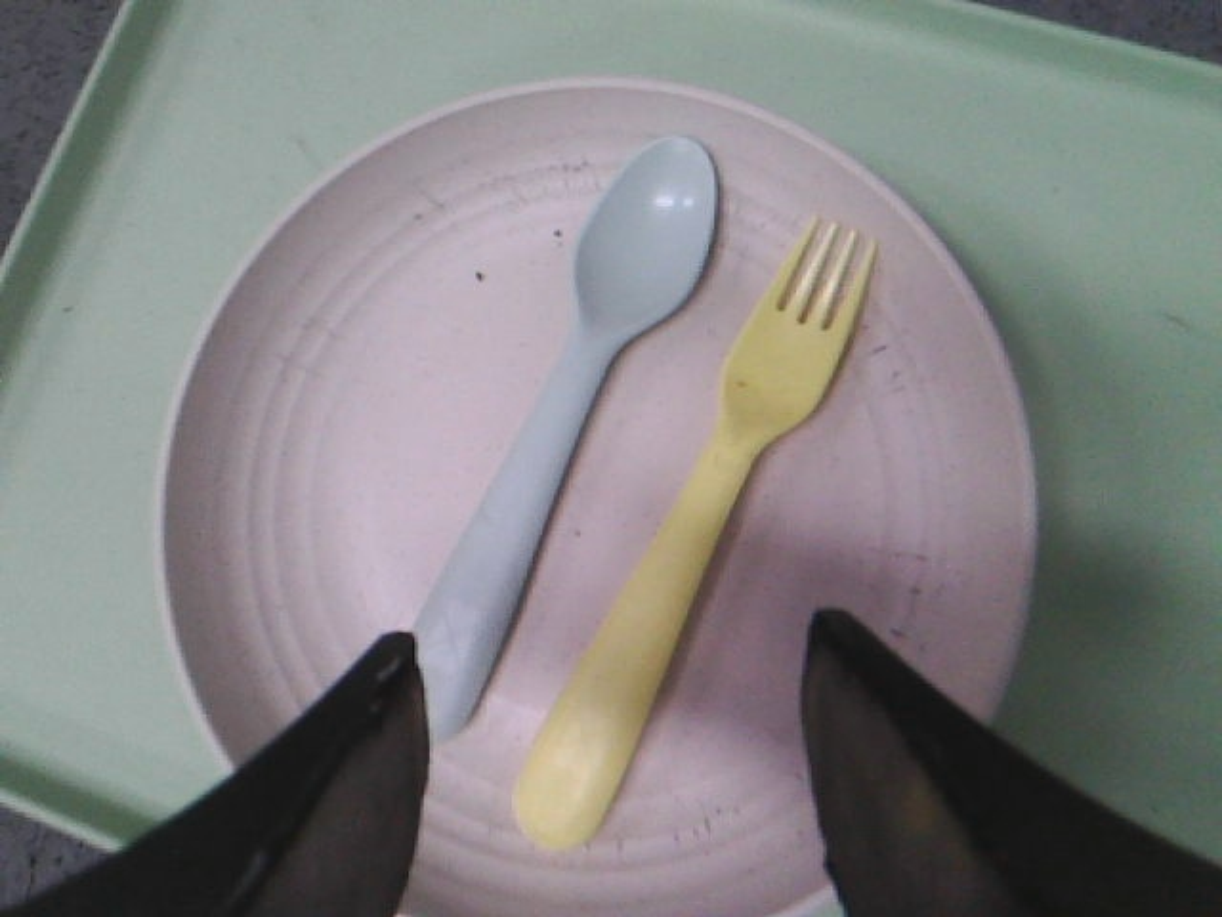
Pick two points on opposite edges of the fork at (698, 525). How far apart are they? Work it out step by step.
True size ≈ 15.8 cm
Edge pixels: (534, 839), (853, 230)
Size in the image = √((853 − 534)² + (839 − 230)²) = 687 px
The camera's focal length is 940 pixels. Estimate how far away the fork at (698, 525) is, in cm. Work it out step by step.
Depth = focal length × true size / size in the image = 940 × 15.8 / 687 = 21.6 cm
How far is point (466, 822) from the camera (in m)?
0.21
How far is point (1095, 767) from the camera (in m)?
0.21
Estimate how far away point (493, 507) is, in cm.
22.4
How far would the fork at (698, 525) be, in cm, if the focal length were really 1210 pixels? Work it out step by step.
Depth = focal length × true size / size in the image = 1210 × 15.8 / 687 = 27.8 cm
